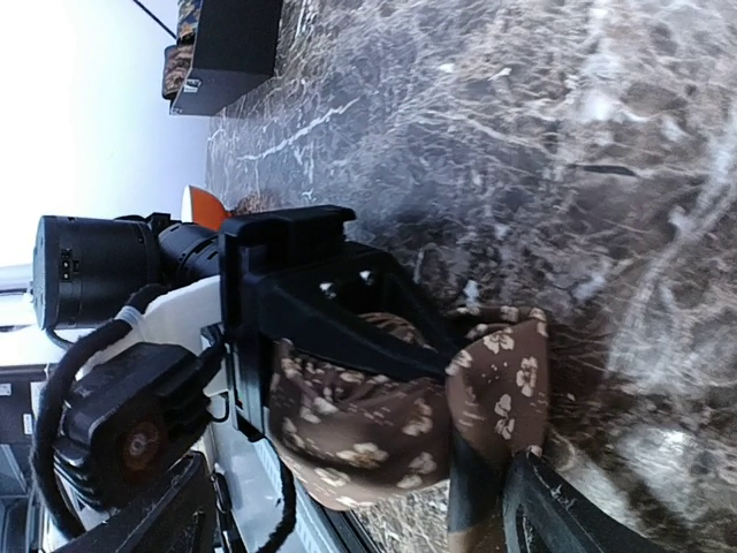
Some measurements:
Is the gripper pointing at the brown floral cloth at pixel (364, 438) tightly enough, meaning within 2.4 centimeters?
[a] No
[b] Yes
[b] Yes
What's the range from the camera to the brown floral cloth at pixel (364, 438)?
[a] 2 centimeters
[b] 5 centimeters
[c] 18 centimeters
[d] 9 centimeters
[d] 9 centimeters
